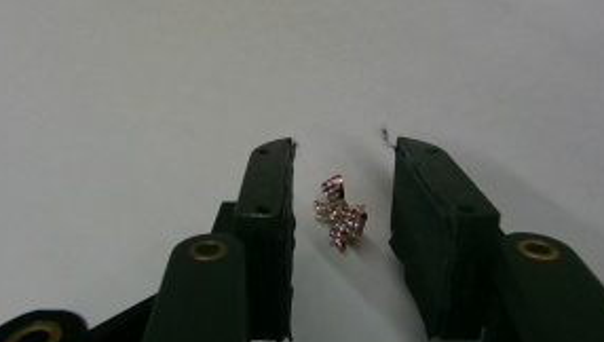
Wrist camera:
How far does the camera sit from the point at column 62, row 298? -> About 0.129 meters.
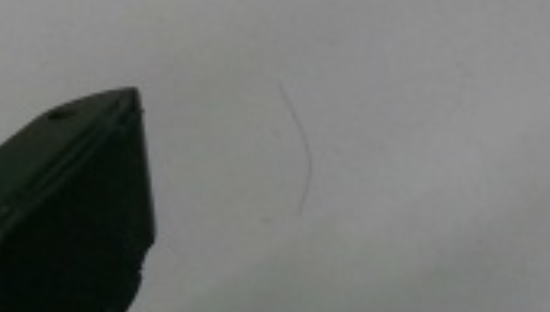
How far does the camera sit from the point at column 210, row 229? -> About 0.140 meters.
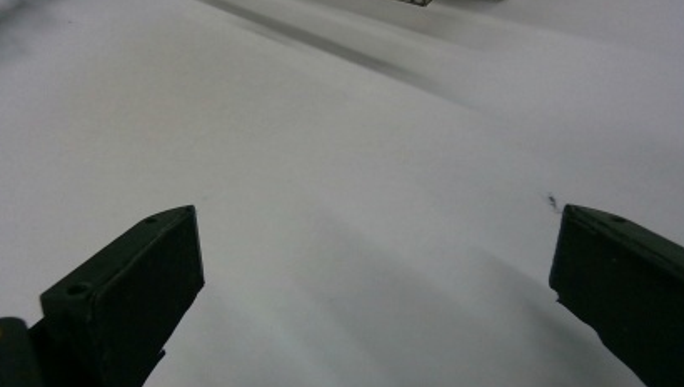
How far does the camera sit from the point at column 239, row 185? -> About 0.165 meters.
